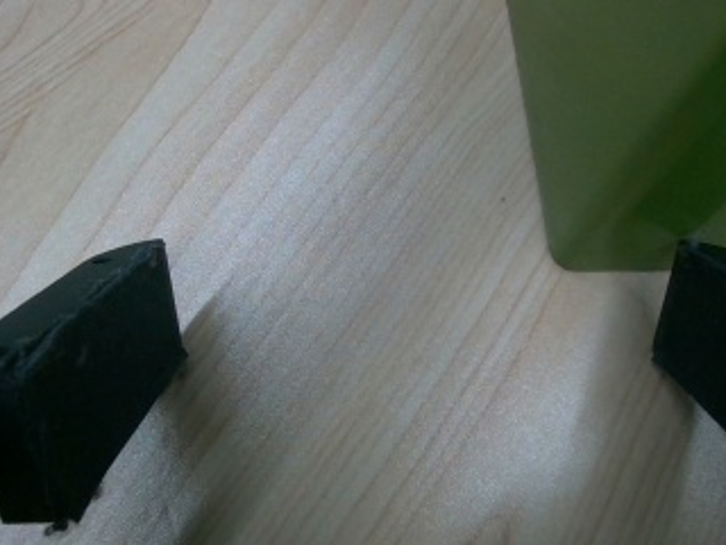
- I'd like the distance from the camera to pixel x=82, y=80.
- approx. 0.126 m
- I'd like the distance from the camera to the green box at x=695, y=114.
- approx. 0.058 m
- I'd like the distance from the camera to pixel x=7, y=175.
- approx. 0.115 m
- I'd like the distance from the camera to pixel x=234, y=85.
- approx. 0.124 m
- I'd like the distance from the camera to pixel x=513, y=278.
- approx. 0.102 m
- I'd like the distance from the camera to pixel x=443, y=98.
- approx. 0.121 m
